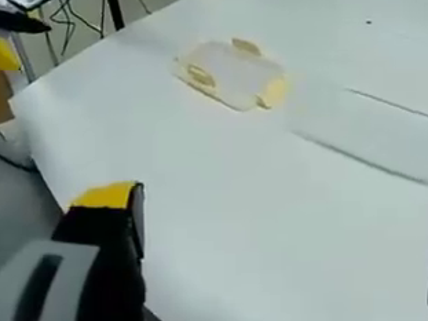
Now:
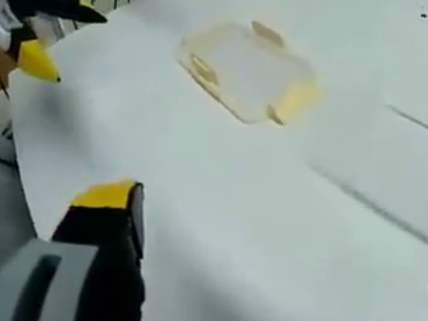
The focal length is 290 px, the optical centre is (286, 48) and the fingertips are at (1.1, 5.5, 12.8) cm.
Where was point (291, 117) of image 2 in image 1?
[274, 103]
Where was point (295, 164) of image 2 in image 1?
[282, 135]
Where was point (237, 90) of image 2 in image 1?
[229, 88]
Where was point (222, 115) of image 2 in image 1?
[218, 108]
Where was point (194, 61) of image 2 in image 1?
[191, 70]
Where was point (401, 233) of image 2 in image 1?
[378, 172]
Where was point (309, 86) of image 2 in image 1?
[284, 81]
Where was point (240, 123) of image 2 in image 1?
[234, 112]
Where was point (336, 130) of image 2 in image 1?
[312, 108]
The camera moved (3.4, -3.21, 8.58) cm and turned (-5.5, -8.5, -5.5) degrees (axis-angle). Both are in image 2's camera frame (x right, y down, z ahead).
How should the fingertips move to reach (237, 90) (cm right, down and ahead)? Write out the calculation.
Match in image 1: (229, 88)
Lens distortion: small
Corrected for the turn = (229, 88) rotated by (5.5, 8.5, 5.5) degrees = (271, 56)
Disparity in x = 271 - 237 = 34 px
Pixels from centre = 271 - 286 = -15 px
Depth = (focal length * move right - pixels from centre * move ahead) / disparity = (290 * 3.4 - (-15) * 8.58) / 34 = (986 - (-128.7)) / 34 = 1114.7 / 34 = 32.8 cm
Right of the camera = (x - centre x) * depth / focal length = (237 - 286) * 32.8 / 290 = -5.5 cm
Down from the camera = (y - centre y) * depth / focal length = (90 - 48) * 32.8 / 290 = 4.8 cm
Offset = (right, down, depth) - fingertips = (-5.5, 4.8, 32.8) - (1.1, 5.5, 12.8) = (-6.6, -0.7, 20.0) cm
Between the fingers? no
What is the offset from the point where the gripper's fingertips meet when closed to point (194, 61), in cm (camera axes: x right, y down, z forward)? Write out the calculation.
Match in image 1: (191, 70)
Lens distortion: small
Corrected for the turn = (191, 70) rotated by (5.5, 8.5, 5.5) degrees = (237, 35)
Disparity in x = 237 - 194 = 43 px
Pixels from centre = 237 - 286 = -49 px
Depth = (focal length * move right - pixels from centre * move ahead) / disparity = (290 * 3.4 - (-49) * 8.58) / 43 = (986 - (-420.42)) / 43 = 1406.42 / 43 = 32.7 cm
Right of the camera: about -10.8 cm
Down from the camera: about 1.5 cm
Offset = (right, down, depth) - fingertips = (-10.8, 1.5, 32.7) - (1.1, 5.5, 12.8) = (-11.9, -4.0, 19.9) cm
Between the fingers? no
